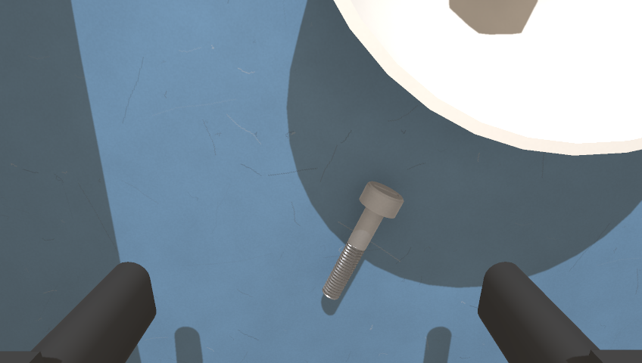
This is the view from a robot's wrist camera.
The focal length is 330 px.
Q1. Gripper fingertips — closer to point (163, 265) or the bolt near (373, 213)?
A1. The bolt near (373, 213) is the closer one.

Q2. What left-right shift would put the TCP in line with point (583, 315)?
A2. 4.8 inches right, more or less.

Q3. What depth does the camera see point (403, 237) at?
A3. Maybe 5.5 inches.

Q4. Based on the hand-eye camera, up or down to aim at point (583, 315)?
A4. Down from the camera's view.

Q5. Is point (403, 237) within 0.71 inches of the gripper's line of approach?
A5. no

